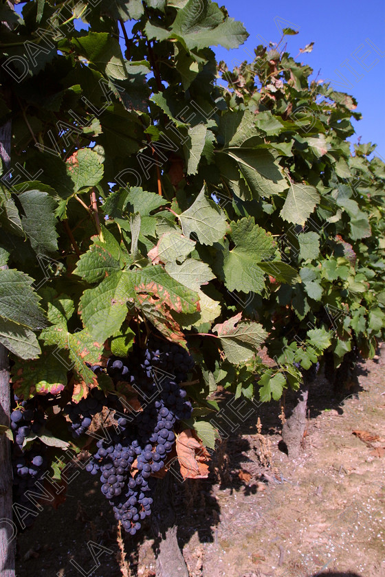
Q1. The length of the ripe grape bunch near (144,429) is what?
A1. Approx. 24.5 centimeters

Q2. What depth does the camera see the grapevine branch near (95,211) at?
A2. Approx. 65.1 centimeters

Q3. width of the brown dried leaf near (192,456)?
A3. Approx. 4.3 centimeters

